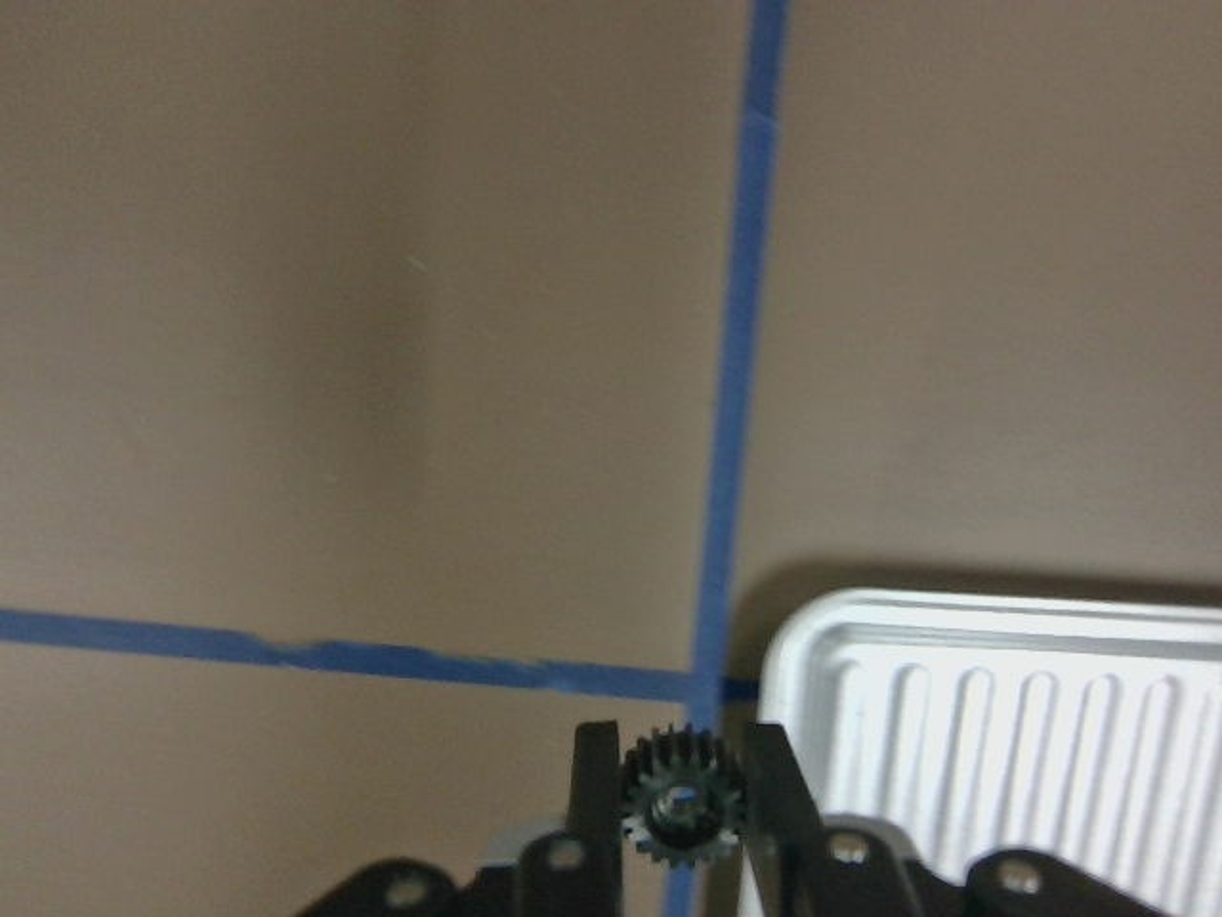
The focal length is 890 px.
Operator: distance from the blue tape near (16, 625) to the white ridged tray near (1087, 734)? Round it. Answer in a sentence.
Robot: I get 33 centimeters.
